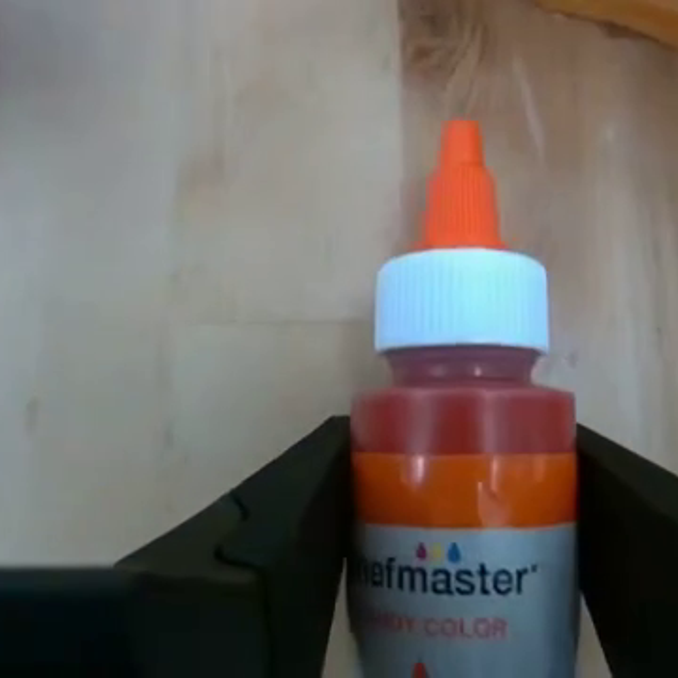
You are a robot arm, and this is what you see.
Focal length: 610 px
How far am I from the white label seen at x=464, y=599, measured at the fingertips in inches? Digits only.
1.4
